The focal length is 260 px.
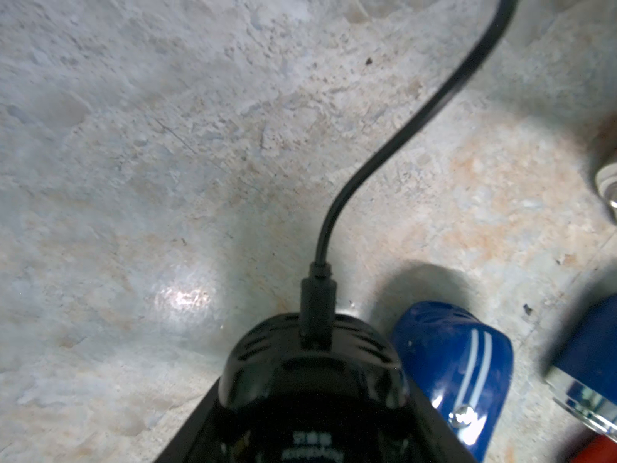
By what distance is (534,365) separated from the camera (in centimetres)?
14.4

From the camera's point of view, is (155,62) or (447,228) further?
(447,228)

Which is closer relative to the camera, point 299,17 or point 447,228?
point 299,17

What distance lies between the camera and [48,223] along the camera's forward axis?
0.095 m

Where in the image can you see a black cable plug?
(318,305)

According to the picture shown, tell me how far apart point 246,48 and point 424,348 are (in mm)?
129

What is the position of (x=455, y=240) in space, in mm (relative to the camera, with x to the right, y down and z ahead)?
(69, 4, 121)

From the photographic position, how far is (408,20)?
0.100 metres

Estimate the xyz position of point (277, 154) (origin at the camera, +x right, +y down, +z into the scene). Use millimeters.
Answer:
(-12, -28, 102)

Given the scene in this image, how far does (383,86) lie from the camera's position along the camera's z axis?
0.339 feet

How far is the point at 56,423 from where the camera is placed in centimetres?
10.8

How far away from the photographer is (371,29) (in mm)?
99

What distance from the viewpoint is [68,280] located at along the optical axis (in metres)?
0.099

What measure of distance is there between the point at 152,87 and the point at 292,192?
0.060 metres

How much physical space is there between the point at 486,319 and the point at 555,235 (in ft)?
0.174

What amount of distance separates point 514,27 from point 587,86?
0.152 ft

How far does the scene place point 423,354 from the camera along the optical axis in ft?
0.352

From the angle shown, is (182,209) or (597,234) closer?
(182,209)

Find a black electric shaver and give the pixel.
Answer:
(312, 372)
